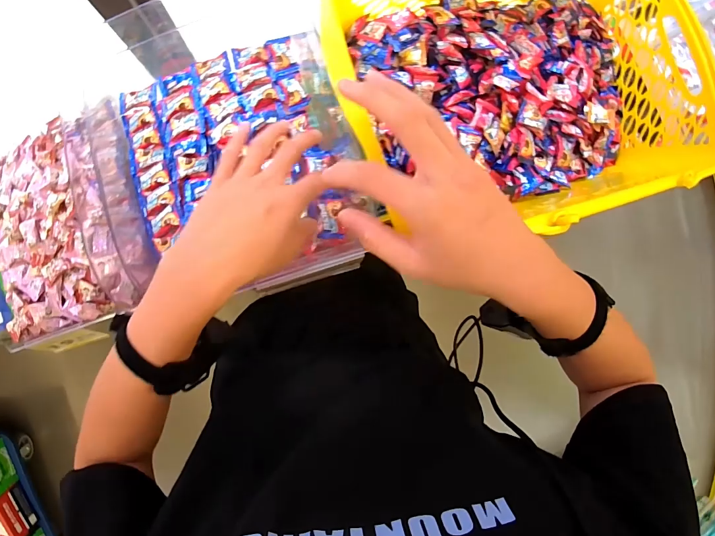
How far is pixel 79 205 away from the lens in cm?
39.5

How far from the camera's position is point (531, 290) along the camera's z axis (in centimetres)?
25.3

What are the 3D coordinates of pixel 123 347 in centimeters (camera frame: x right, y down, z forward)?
(-18.0, 6.4, 27.3)

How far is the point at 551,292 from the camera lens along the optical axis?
26.3cm

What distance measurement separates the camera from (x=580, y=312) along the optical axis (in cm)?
27.9

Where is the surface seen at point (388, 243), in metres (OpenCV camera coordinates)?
(0.020, -0.015, 0.258)

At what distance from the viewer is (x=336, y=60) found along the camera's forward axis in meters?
0.262

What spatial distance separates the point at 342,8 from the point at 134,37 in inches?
11.04

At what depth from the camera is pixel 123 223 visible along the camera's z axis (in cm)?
41.0

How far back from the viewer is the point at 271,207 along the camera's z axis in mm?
290

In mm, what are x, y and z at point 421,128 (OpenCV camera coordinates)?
(37, -79, 220)

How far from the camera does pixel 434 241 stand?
0.229 m

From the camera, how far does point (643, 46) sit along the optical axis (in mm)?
396
